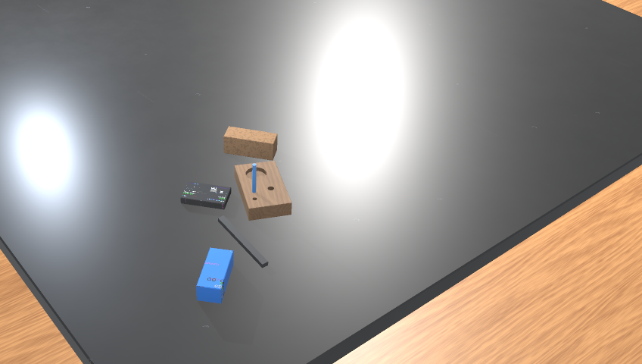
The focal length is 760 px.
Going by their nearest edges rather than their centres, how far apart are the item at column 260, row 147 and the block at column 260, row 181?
around 2.7 cm

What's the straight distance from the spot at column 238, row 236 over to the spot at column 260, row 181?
around 10.4 cm

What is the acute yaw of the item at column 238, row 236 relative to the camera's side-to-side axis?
around 53 degrees

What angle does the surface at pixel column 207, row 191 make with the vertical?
around 90 degrees

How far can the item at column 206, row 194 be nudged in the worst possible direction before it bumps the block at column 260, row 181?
around 1.2 cm

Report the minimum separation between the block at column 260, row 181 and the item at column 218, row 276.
around 8.6 cm

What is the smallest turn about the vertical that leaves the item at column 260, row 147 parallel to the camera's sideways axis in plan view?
around 10 degrees

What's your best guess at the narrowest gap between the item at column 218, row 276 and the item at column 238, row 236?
around 2.7 cm

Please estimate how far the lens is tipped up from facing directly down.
around 52 degrees

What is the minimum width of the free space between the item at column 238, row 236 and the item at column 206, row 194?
around 1.9 cm

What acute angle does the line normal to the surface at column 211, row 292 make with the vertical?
around 89 degrees

